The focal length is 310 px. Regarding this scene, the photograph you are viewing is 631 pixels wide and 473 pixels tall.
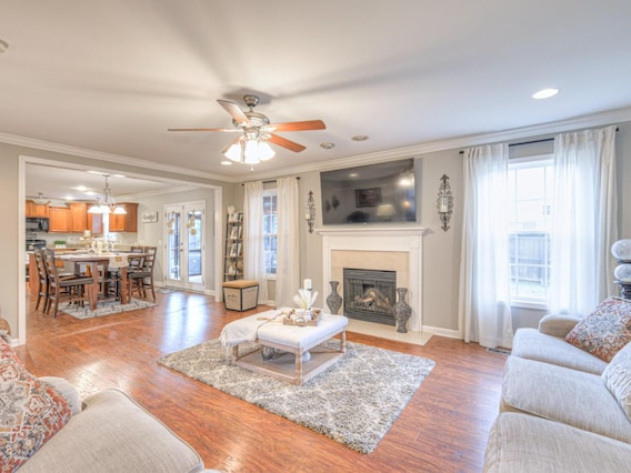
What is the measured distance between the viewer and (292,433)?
2100 mm

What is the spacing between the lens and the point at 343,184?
4837 millimetres

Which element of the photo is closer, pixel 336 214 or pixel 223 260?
pixel 336 214

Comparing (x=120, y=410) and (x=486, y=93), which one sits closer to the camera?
(x=120, y=410)

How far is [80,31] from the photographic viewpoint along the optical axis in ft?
5.72

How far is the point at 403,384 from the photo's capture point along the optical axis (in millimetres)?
2752

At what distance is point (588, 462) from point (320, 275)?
166 inches

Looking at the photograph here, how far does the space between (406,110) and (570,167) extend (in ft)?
6.23

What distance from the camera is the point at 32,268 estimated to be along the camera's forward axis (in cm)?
694

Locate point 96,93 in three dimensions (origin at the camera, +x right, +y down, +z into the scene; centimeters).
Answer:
(-181, -118, 250)

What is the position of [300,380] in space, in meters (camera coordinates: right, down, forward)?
(-0.14, 1.26, 2.72)

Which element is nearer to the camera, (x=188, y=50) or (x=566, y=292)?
(x=188, y=50)

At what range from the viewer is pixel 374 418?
2260 mm

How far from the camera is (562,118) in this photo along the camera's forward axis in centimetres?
327

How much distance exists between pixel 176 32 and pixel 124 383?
285 centimetres

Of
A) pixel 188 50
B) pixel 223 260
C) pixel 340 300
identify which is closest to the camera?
pixel 188 50

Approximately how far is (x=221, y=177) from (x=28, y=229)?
7100mm

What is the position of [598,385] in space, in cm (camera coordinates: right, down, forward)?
(150, 80, 169)

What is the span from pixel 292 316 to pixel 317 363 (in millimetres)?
525

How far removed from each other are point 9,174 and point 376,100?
4306 mm

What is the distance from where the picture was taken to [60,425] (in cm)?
118

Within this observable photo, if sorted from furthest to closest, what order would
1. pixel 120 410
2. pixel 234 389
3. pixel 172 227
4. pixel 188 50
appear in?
pixel 172 227 → pixel 234 389 → pixel 188 50 → pixel 120 410

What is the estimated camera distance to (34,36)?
177 cm
